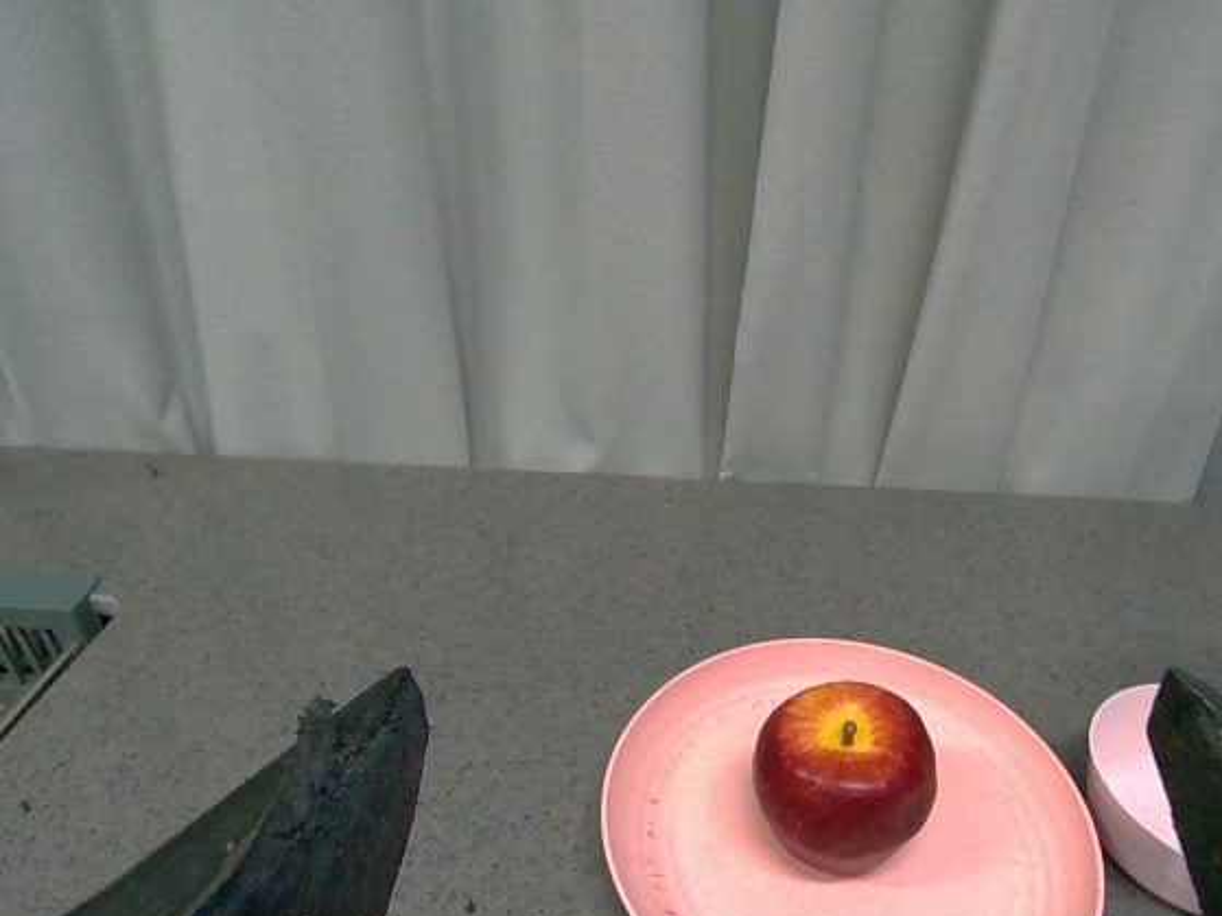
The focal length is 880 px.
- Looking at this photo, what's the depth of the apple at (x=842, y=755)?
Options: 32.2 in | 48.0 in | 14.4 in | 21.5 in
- 14.4 in
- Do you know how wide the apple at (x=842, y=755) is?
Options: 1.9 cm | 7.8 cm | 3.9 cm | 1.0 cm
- 7.8 cm
